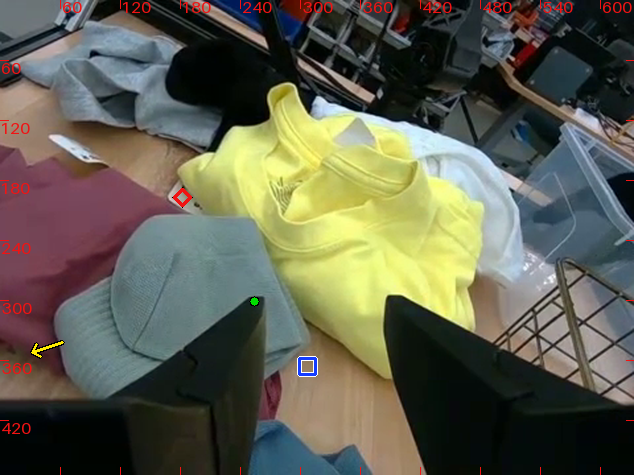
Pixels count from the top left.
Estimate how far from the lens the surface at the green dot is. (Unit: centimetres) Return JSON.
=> {"result_cm": 10.1}
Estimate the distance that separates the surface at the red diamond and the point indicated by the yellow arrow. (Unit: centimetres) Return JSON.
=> {"result_cm": 17.0}
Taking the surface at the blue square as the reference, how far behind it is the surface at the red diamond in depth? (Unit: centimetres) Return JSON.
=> {"result_cm": 4.5}
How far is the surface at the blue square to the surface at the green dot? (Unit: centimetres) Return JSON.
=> {"result_cm": 20.5}
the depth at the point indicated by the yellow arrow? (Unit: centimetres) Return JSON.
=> {"result_cm": 19.7}
